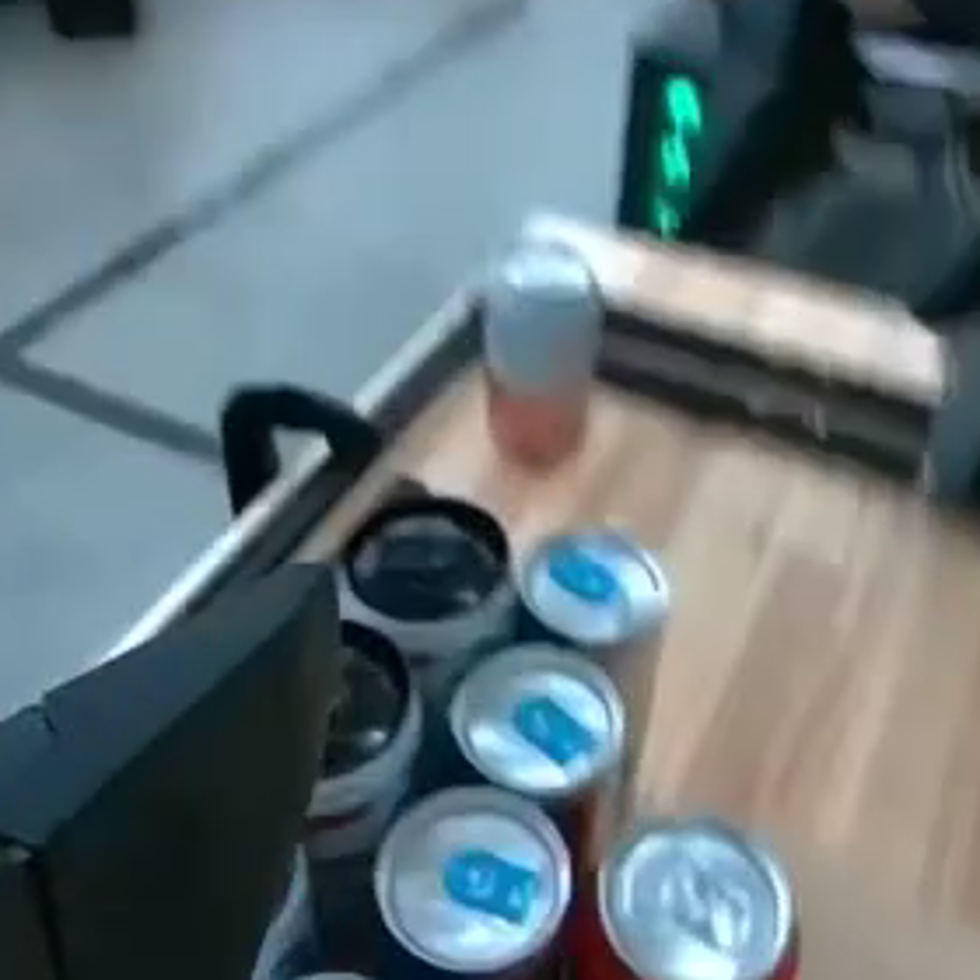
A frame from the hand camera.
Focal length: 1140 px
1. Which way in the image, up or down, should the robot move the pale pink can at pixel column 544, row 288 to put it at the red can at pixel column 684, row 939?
down
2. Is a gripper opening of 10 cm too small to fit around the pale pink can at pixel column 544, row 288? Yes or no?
No.
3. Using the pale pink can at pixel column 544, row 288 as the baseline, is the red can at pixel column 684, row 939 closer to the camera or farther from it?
closer
